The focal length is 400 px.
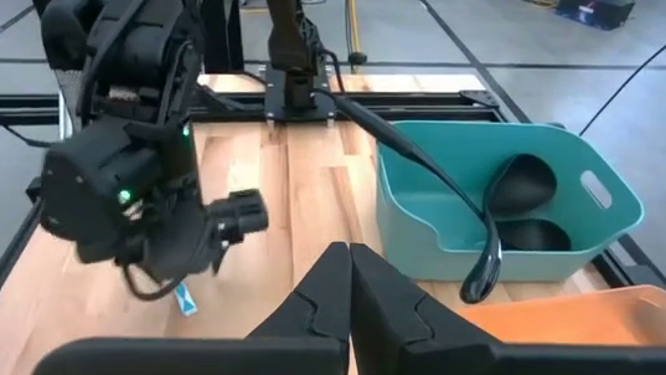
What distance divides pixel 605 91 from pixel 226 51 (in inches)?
110.56

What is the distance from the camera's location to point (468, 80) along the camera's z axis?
898 millimetres

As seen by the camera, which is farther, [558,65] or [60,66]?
[558,65]

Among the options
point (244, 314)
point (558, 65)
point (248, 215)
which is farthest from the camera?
point (558, 65)

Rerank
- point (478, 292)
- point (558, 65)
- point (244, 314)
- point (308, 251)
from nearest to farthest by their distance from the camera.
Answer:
point (478, 292) → point (244, 314) → point (308, 251) → point (558, 65)

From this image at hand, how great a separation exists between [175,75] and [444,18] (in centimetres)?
398.2

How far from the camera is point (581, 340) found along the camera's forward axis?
444 mm

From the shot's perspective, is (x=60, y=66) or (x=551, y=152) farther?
(x=551, y=152)

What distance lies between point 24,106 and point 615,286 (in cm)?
95.6

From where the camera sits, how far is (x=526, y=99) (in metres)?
2.702

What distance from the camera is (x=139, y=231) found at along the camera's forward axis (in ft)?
1.093

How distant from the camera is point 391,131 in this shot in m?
0.483

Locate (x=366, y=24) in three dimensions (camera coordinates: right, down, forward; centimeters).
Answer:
(29.4, -145.5, 360.2)

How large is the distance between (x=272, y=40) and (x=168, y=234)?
1.275ft

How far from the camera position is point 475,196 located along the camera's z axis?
588mm

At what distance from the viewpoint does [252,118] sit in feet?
2.358

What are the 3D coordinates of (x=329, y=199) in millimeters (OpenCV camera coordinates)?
(-6, 17, 585)

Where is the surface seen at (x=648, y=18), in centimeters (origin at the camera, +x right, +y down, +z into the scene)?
(308.8, -166.2, 406.4)

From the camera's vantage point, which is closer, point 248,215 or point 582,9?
point 248,215

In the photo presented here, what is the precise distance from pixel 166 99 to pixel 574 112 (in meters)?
2.880

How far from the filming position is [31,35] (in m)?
2.896

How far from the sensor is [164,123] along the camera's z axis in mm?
293

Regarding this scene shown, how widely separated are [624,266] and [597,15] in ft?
13.824
